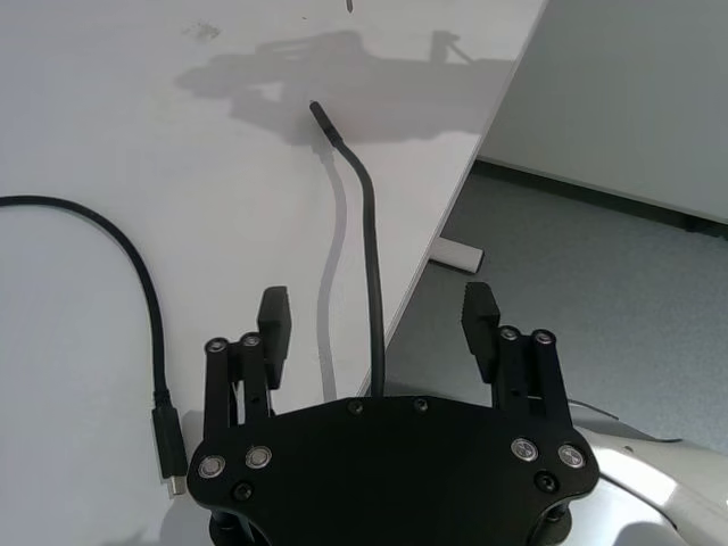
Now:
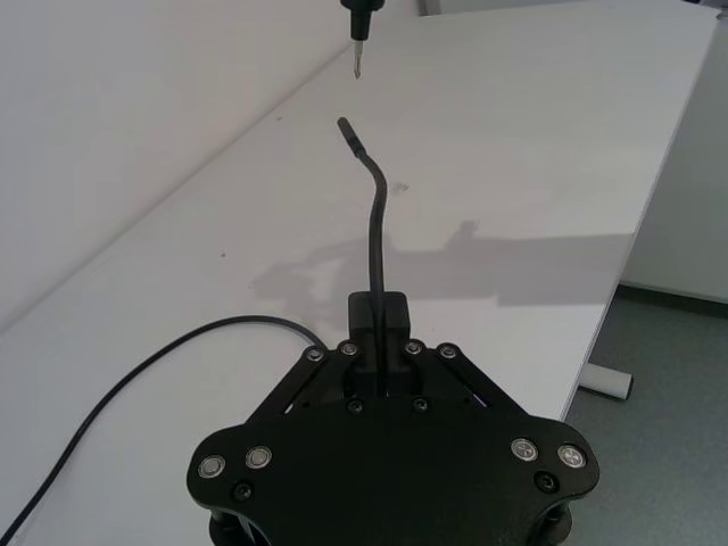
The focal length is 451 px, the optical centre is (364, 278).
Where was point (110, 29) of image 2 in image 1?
out of view
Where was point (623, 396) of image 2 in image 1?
[474, 269]
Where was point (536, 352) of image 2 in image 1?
[360, 271]
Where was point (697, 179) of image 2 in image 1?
[561, 51]
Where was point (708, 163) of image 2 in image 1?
[572, 34]
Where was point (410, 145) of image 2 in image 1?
out of view
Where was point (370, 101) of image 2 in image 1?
out of view
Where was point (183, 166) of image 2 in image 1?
out of view
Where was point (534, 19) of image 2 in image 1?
out of view
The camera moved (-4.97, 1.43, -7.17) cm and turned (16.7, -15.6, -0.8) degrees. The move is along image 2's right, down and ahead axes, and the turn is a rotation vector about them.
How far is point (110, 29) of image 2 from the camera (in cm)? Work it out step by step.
Match in image 1: out of view, so can't triangulate
Depth by eye ≈ 48.3 cm
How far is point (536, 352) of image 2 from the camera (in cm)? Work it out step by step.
Match in image 1: (360, 271)
Lens distortion: small
With the camera's turn undone = (360, 271) rotated by (-16.7, 15.6, 0.8) degrees = (488, 410)
Disparity in y = 410 - 352 = 58 px
Pixels from centre = 410 - 278 = 132 px
Depth = (focal length * move down - pixels from centre * move ahead) / disparity = (451 * 1.43 - 132 * (-7.17)) / 58 = (644.93 - (-946.44)) / 58 = 1591.37 / 58 = 27.4 cm
